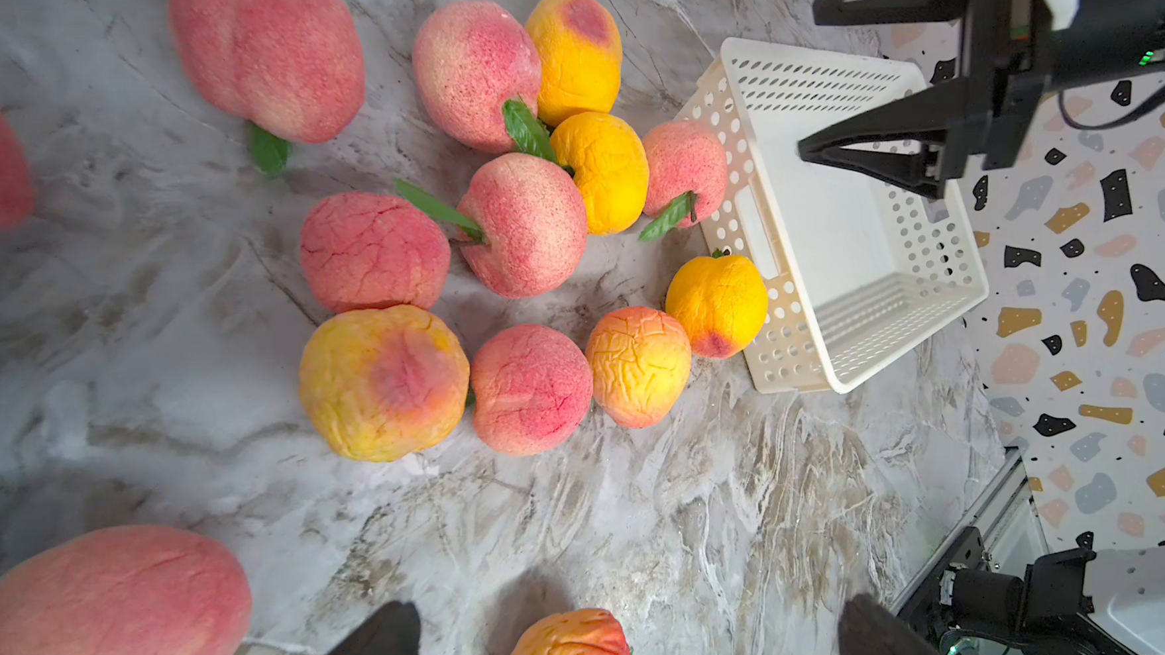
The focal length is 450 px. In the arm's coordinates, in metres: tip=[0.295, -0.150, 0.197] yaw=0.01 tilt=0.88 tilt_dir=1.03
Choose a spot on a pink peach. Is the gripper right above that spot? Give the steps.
Pink peach: pixel (479, 66)
Spot straight below the gripper: (449, 539)
Error right in the image ~ -0.020 m, after correcting for the viewing angle (in raw pixels, the point is right of the landing spot)
Error up in the image ~ 0.225 m
Image right, in the arm's axes = (cos(yaw), sin(yaw)) = (cos(0.01), sin(0.01)) = (1.000, 0.010)
Image up, in the arm's axes = (-sin(yaw), cos(yaw)) = (-0.010, 1.000)
Move = error right * image right + error up * image up = -0.020 * (1.000, 0.010) + 0.225 * (-0.010, 1.000) = (-0.022, 0.225) m
Goal = tip + move = (0.295, -0.150) + (-0.022, 0.225) = (0.273, 0.075) m
Length of the move = sqrt((-0.022)**2 + 0.225**2) = 0.226 m
Lined up (within 0.02 m)? 0.226 >= 0.02, so no
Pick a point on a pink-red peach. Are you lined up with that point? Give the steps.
Pink-red peach: pixel (532, 375)
Spot straight below the gripper: (449, 539)
Error right in the image ~ 0.019 m
Error up in the image ~ 0.076 m
Image right, in the arm's axes = (cos(yaw), sin(yaw)) = (cos(0.01), sin(0.01)) = (1.000, 0.010)
Image up, in the arm's axes = (-sin(yaw), cos(yaw)) = (-0.010, 1.000)
Move = error right * image right + error up * image up = 0.019 * (1.000, 0.010) + 0.076 * (-0.010, 1.000) = (0.018, 0.076) m
Goal = tip + move = (0.295, -0.150) + (0.018, 0.076) = (0.313, -0.074) m
Length of the move = sqrt(0.018**2 + 0.076**2) = 0.078 m
Lined up (within 0.02 m)? 0.078 >= 0.02, so no
